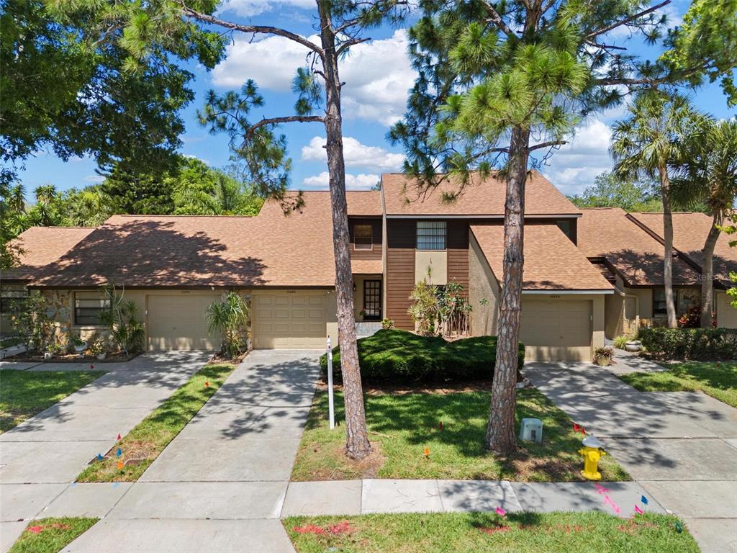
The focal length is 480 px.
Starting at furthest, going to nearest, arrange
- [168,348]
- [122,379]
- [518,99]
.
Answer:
[168,348] > [122,379] > [518,99]

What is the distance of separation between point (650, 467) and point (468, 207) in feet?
41.5

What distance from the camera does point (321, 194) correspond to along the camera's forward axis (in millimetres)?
22672

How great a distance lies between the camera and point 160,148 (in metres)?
16.2

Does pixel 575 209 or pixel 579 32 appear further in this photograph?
pixel 575 209

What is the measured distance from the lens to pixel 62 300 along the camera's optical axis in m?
15.8

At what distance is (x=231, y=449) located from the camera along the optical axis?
326 inches

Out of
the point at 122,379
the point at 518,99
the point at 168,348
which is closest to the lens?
the point at 518,99

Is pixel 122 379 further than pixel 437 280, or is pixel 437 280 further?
pixel 437 280

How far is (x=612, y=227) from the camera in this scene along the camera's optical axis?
69.1 feet

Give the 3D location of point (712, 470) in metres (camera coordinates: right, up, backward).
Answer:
(5.28, -2.98, -7.36)

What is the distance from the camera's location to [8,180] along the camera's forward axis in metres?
15.6

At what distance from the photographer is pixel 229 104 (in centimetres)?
896

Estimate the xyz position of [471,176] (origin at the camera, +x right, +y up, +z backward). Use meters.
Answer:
(2.06, 2.02, -9.64)

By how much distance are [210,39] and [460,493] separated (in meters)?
14.8

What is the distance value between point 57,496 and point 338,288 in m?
4.95

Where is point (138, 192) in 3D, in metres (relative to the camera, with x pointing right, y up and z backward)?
(-17.77, 6.48, -37.00)

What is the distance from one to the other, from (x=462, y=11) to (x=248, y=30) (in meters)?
3.76

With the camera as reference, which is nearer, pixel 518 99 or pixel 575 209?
pixel 518 99

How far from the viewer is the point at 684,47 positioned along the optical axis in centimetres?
807

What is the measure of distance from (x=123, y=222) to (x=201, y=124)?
1364cm

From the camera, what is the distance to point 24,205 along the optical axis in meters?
22.6

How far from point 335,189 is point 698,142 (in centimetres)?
1217
